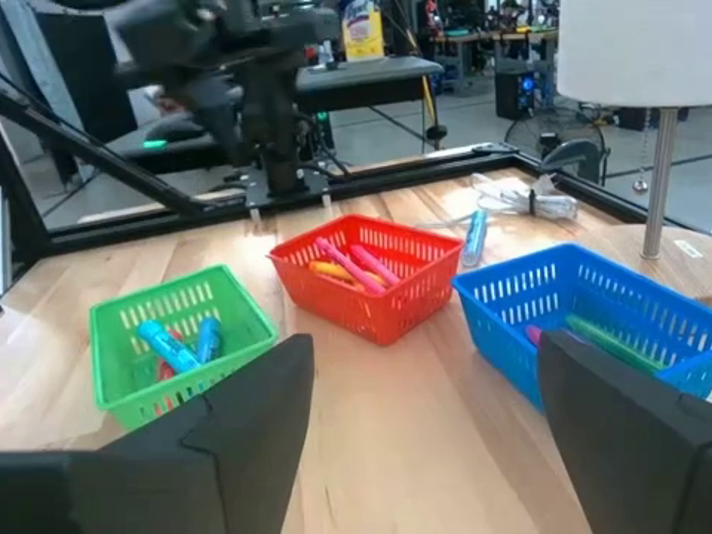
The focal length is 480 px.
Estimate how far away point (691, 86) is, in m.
0.286
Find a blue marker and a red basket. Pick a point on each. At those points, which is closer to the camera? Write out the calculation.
Blue marker: at (171, 349), depth: about 35.7 cm
Red basket: at (419, 252), depth: about 45.2 cm
Compare the depths: 35.7 < 45.2
Answer: blue marker
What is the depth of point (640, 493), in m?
0.071
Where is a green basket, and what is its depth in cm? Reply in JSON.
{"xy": [206, 294], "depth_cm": 42.9}
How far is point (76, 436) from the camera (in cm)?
33.9
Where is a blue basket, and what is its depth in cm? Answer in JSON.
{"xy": [559, 282], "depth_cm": 38.7}
